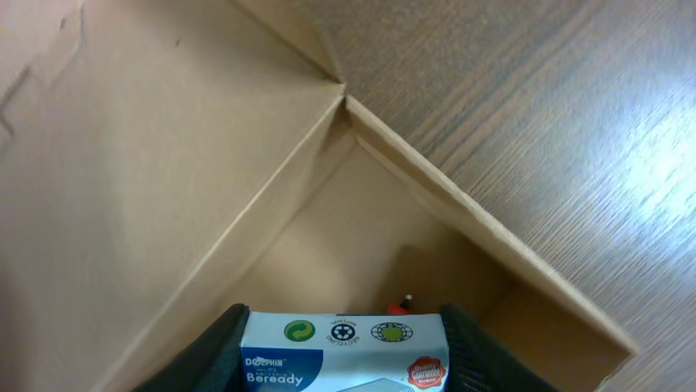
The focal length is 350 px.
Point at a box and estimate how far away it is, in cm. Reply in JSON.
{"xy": [310, 353], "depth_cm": 7.9}
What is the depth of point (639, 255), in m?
0.211
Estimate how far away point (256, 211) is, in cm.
14.0
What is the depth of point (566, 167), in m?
0.213
